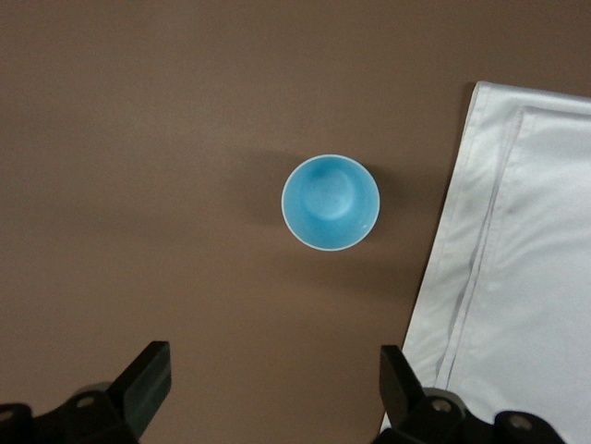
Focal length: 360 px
How far does the spot at pixel (x=34, y=318) lie from the point of view of this shot? (in cm) 41.2 cm
How far does the spot at pixel (x=276, y=344) lie from the point of view of this shot? (in cm) 39.7 cm
How far does the spot at pixel (x=561, y=122) lie from the point of view of this shot? (in cm) 33.2 cm
How far does the spot at pixel (x=353, y=89) lie from the point of view of this shot? (in cm) 34.5 cm
How far does the spot at pixel (x=32, y=123) lie from the point of view of this shot? (in cm) 37.2 cm
How far does the spot at pixel (x=500, y=234) lie from the point of view of this shot? (in cm) 35.7 cm
In this image, is the spot at pixel (x=346, y=181) over 47 cm away from the camera? Reply YES or NO. NO
